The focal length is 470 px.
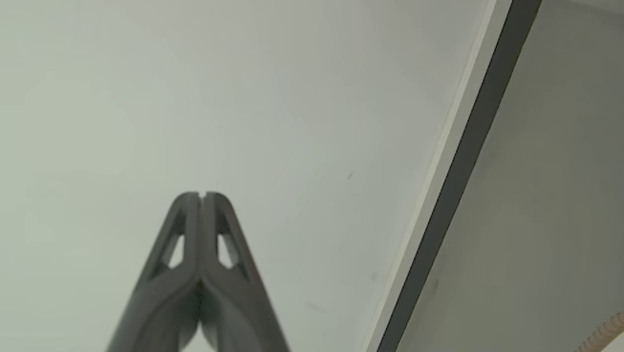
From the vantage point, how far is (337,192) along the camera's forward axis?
77.1cm

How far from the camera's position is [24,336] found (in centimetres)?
75.5

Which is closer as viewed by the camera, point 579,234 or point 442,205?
point 579,234

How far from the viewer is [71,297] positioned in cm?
73.9

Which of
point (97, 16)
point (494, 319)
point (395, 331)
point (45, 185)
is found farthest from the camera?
point (395, 331)

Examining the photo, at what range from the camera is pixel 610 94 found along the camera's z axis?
0.599 meters

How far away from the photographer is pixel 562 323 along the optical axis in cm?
64.1

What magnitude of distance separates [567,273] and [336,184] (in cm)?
31.5

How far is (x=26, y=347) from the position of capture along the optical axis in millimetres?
769

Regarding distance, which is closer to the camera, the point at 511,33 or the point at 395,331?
the point at 511,33

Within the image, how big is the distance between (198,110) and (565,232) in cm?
49.4

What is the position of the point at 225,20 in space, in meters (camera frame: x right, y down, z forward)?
(-0.110, -0.201, 0.591)

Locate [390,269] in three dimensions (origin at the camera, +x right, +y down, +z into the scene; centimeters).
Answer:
(13.4, 16.6, 88.5)

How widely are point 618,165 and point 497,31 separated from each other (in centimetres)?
22.9

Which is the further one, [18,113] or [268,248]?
[268,248]

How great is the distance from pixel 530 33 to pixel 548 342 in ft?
1.350

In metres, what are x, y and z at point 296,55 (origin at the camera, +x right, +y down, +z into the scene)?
(-0.023, -0.164, 0.641)

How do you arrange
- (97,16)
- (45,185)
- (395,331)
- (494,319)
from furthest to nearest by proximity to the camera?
(395,331) > (494,319) > (45,185) > (97,16)

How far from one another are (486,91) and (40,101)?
63.3 cm

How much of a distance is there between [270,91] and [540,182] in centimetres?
37.6

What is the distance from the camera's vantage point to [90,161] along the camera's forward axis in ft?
2.068

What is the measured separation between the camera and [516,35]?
0.708 m

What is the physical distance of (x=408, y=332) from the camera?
955 millimetres
